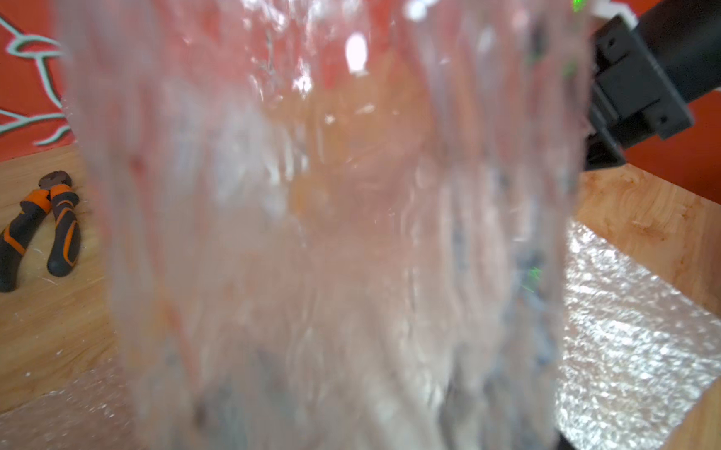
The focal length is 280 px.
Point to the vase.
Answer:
(333, 241)

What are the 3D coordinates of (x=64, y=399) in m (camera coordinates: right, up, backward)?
(-0.209, -0.116, -0.204)

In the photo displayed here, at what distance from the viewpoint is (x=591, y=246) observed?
0.324 m

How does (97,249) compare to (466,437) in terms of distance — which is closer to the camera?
(466,437)

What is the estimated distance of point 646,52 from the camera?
5.38 inches

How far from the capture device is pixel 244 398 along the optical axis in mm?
162

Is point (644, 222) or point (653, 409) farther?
point (644, 222)

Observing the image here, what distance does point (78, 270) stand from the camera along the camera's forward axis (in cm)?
27.1

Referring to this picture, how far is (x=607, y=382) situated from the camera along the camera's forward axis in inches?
8.90

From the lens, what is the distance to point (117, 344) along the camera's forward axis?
0.753ft

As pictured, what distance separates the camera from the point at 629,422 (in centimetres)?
20.8

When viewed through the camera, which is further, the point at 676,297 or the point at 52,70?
the point at 52,70

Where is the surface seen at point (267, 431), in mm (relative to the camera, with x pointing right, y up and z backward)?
(-25, -52, -76)

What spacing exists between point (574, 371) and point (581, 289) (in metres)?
0.090

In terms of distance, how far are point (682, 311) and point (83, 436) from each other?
1.703 ft

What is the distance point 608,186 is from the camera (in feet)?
1.326

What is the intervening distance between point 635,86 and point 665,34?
24 mm

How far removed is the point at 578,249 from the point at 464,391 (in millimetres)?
272
